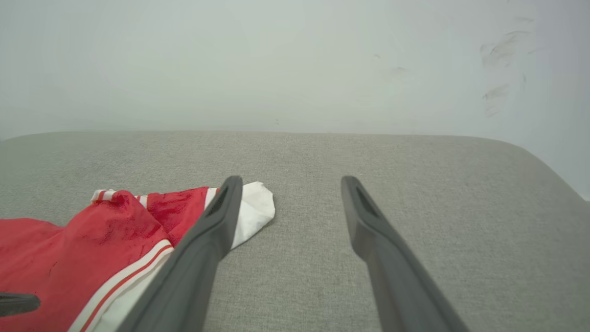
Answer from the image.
| distance camera to the plain pale wall @ (270, 53) | 52.3cm |
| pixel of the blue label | Not in the image |
